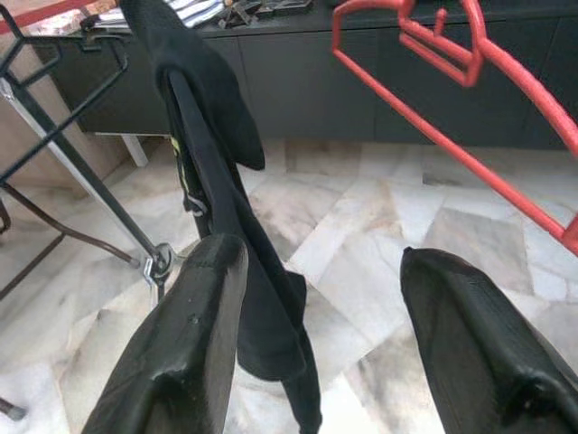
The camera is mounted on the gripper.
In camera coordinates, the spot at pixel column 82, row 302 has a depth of 111.0 cm.
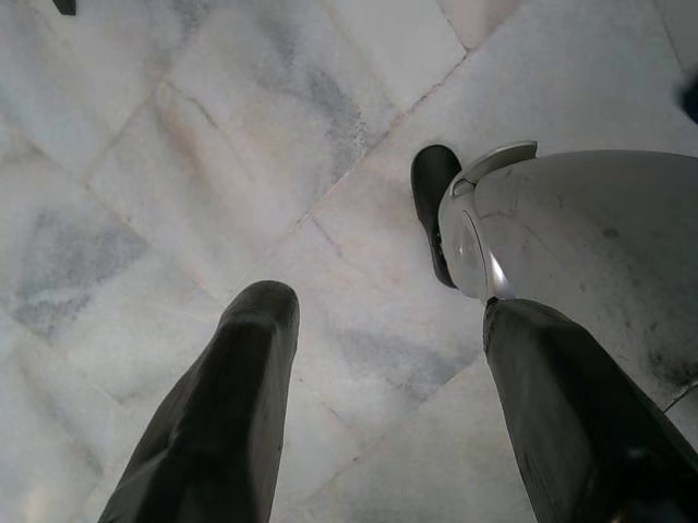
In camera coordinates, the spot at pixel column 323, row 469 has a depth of 71.2 cm.
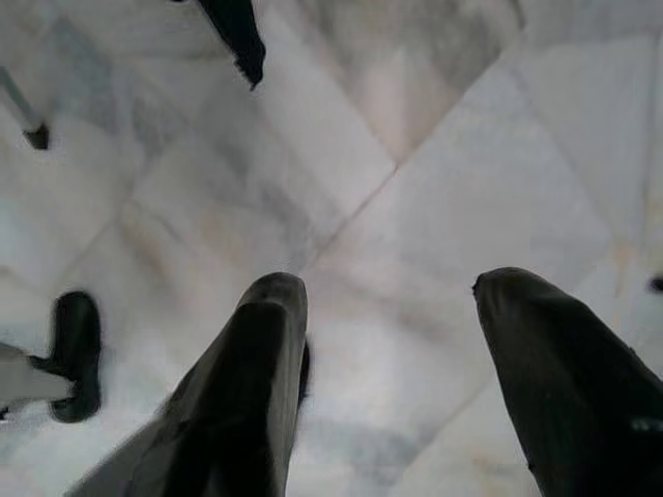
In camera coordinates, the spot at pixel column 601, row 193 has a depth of 65.9 cm.
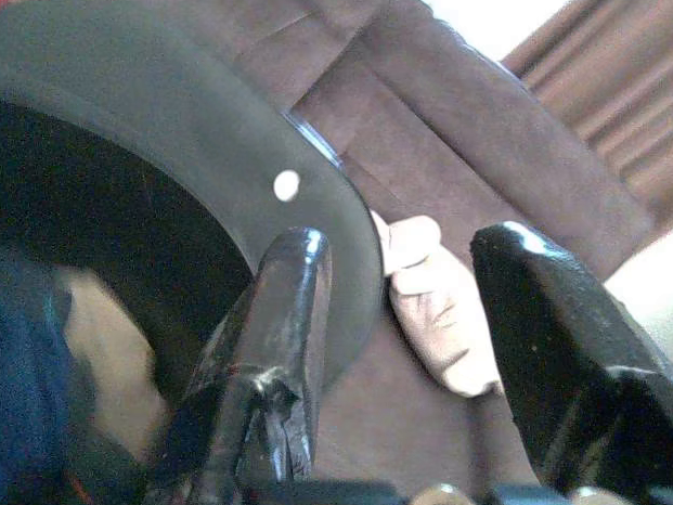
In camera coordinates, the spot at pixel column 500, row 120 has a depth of 104.0 cm.
